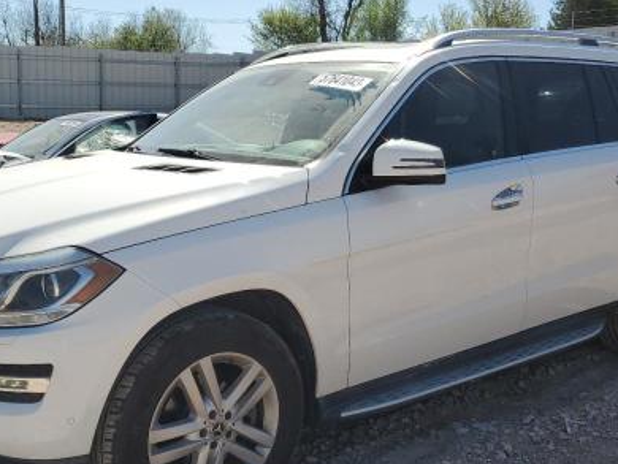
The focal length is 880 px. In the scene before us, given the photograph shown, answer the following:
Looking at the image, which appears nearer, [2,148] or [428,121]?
[428,121]

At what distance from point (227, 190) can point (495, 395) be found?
2.28 metres

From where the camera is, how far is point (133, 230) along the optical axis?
303cm

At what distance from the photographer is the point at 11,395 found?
2.87 metres

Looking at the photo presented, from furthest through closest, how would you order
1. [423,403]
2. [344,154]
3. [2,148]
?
[2,148], [423,403], [344,154]

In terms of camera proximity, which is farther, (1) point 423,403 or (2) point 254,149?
(1) point 423,403

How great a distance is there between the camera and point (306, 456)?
158 inches

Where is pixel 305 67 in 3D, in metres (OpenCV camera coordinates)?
(-0.02, -0.83, 4.46)

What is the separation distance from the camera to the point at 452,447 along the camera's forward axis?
4153 mm

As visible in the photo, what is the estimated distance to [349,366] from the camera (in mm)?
3643

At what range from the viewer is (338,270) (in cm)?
351

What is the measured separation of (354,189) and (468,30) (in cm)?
126

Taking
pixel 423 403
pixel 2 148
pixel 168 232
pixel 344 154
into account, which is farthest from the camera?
pixel 2 148

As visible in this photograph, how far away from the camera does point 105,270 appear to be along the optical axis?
115 inches

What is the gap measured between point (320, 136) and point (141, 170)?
784mm

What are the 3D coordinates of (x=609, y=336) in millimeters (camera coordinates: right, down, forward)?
(1824, 637, 5343)

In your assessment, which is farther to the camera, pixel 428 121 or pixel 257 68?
pixel 257 68

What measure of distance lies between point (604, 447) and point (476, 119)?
1.70m

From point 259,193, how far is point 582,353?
3.07m

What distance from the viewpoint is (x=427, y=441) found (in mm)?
4226

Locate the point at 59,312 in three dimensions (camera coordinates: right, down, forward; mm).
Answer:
(-820, 265, 2850)

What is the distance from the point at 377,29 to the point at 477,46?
205ft

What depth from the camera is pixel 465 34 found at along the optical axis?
4.42 meters
